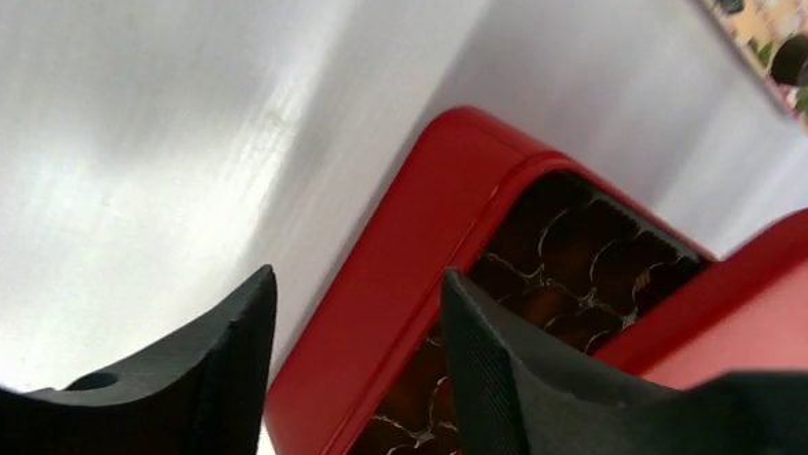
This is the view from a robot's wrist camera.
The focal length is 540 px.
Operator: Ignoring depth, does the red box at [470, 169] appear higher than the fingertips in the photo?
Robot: yes
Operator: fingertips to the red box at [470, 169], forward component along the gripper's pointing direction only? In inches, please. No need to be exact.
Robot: 2 inches
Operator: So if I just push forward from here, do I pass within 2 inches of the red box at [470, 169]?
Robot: yes
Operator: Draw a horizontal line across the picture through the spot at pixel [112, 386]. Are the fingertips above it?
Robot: yes
